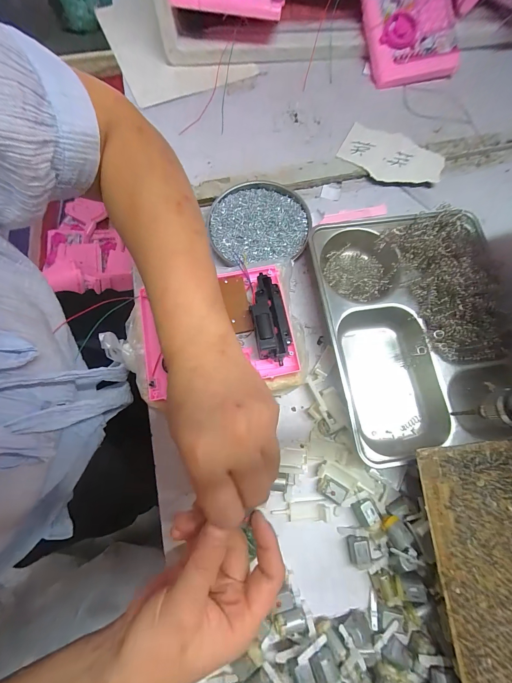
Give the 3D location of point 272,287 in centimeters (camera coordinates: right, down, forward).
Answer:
(1.8, -6.2, 33.2)

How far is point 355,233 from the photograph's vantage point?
373mm

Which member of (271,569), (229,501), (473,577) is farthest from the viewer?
(473,577)

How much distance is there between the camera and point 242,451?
17.4 cm

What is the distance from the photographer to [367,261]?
378mm

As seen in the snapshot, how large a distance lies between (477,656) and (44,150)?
502 mm

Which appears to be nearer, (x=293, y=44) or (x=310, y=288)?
(x=310, y=288)

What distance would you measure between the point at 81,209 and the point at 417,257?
4.163ft

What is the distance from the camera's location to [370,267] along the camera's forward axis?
372mm

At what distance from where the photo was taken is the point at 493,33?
0.47 metres

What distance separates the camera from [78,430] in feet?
1.12

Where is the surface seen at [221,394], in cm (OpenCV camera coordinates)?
(-2.2, 3.4, 18.9)

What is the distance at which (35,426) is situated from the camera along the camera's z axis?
0.25 m

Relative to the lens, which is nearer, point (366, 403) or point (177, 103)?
point (366, 403)

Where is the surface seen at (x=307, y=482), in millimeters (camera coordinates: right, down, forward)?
(56, 154, 322)

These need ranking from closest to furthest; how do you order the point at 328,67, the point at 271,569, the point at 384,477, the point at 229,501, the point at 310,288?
the point at 229,501
the point at 271,569
the point at 384,477
the point at 310,288
the point at 328,67

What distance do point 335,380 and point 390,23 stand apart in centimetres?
53.7

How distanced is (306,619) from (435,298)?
1.150 ft

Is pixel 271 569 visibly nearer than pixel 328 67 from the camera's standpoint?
Yes

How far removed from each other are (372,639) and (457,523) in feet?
0.45

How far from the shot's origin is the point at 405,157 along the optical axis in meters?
0.43

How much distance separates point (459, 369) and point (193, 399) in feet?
0.98

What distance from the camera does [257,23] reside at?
0.44 m
